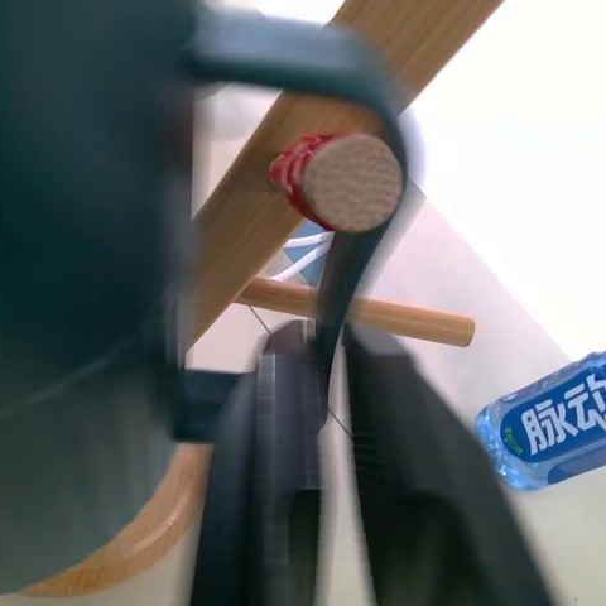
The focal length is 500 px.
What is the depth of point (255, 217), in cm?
11.6
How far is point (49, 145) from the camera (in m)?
0.057
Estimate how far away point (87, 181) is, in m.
0.061
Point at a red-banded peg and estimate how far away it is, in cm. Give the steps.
Pixel: (350, 183)
Edge pixels: (336, 134), (336, 231)
Size in the image = 231 − 134 = 97 px
Physical size ≈ 1.3 cm
Depth = focal length × physical size ÷ size in the image = 500 × 1.3 ÷ 97 = 6.7 cm
